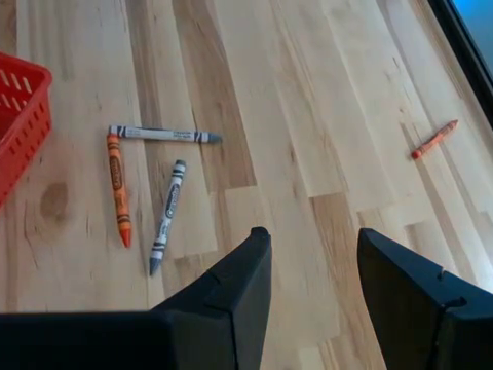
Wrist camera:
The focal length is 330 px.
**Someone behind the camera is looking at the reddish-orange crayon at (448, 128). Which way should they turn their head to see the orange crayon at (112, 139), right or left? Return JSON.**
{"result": "left"}

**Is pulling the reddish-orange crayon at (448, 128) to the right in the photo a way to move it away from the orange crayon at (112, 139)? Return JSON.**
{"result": "yes"}

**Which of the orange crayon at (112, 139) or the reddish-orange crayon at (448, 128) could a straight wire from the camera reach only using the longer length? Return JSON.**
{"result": "the reddish-orange crayon"}

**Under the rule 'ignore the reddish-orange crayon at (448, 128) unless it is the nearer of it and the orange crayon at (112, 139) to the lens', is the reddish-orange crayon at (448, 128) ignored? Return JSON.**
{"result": "yes"}

